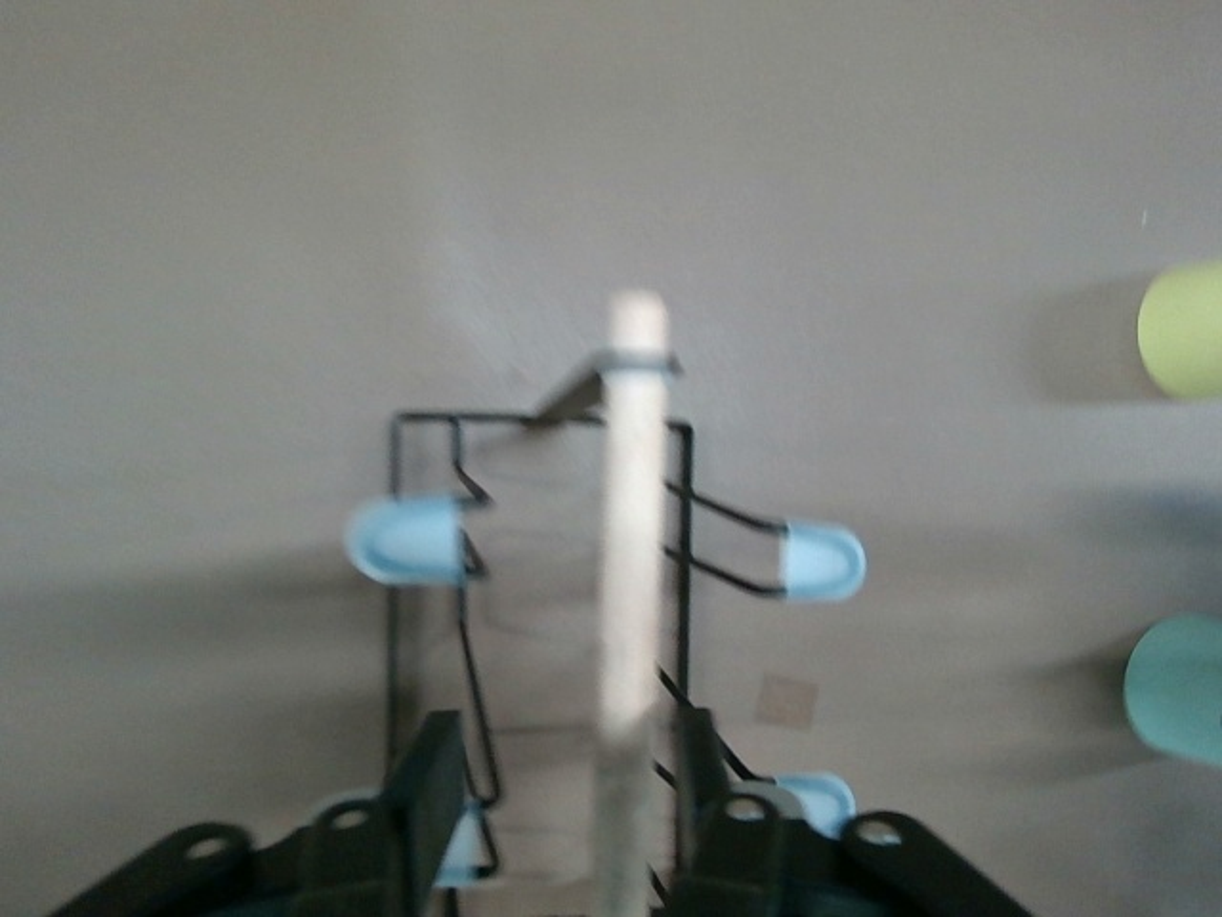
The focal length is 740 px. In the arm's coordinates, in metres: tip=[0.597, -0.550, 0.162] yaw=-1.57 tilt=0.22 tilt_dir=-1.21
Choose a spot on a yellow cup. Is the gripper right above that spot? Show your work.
Yellow cup: at (1180, 306)
Going straight down, the gripper lands at: (516, 603)
Error right in the image ≈ 0.347 m
Error up in the image ≈ 0.137 m
Image right, in the arm's axes = (cos(yaw), sin(yaw)) = (cos(-1.57), sin(-1.57)) = (0.001, -1.000)
Image up, in the arm's axes = (-sin(yaw), cos(yaw)) = (1.000, 0.001)
Move = error right * image right + error up * image up = 0.347 * (0.001, -1.000) + 0.137 * (1.000, 0.001) = (0.137, -0.347) m
Goal = tip + move = (0.597, -0.550) + (0.137, -0.347) = (0.734, -0.897) m
Length of the move = sqrt(0.137^2 + (-0.347)^2) = 0.373 m
Lined up (within 0.02 m)? 0.373 >= 0.02, so no
